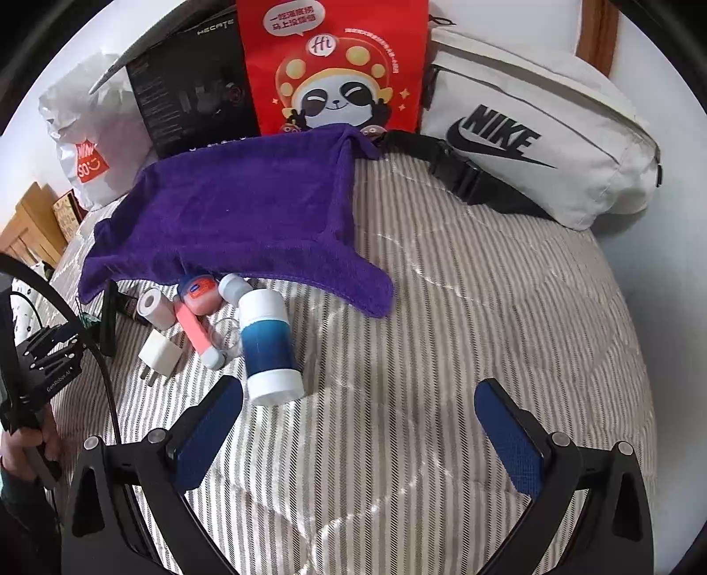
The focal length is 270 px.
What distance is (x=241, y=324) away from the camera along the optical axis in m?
0.173

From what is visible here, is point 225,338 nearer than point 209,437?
No

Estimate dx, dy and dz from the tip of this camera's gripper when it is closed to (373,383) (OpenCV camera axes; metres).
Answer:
(0.008, 0.020, 0.049)

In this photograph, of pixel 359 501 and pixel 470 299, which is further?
pixel 470 299

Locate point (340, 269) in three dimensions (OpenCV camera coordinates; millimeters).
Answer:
(-13, -22, 196)

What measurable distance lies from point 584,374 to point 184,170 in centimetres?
54.9

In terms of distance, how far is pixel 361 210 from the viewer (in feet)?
0.880

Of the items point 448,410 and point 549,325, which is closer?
point 448,410

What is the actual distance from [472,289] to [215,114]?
42.0cm

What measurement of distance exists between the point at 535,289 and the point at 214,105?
0.474 m

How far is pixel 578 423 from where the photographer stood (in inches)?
5.92

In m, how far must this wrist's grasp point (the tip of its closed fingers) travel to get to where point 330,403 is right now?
0.058

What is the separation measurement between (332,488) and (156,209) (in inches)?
15.42

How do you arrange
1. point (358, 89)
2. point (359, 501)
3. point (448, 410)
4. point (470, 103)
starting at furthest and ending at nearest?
point (358, 89) → point (470, 103) → point (448, 410) → point (359, 501)

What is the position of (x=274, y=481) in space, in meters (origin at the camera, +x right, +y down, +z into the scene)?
(-0.055, 0.118, 0.142)

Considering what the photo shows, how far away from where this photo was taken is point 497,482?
13.6cm

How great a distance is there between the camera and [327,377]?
182 millimetres

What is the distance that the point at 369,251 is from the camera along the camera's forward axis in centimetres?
23.9

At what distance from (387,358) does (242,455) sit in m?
0.124

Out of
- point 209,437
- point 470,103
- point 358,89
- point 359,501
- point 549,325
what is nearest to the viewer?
point 209,437

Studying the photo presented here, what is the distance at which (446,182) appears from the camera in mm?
284

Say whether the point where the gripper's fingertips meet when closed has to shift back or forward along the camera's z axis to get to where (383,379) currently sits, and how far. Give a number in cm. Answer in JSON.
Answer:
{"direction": "forward", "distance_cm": 5.1}

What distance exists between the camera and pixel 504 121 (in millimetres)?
227

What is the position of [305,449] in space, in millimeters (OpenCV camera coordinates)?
(-35, 97, 155)

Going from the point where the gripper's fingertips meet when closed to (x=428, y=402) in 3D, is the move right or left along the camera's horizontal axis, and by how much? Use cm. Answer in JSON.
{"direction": "right", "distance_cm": 4.6}

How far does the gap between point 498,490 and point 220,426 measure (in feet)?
0.573

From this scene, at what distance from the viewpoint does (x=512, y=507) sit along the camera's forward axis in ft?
0.407
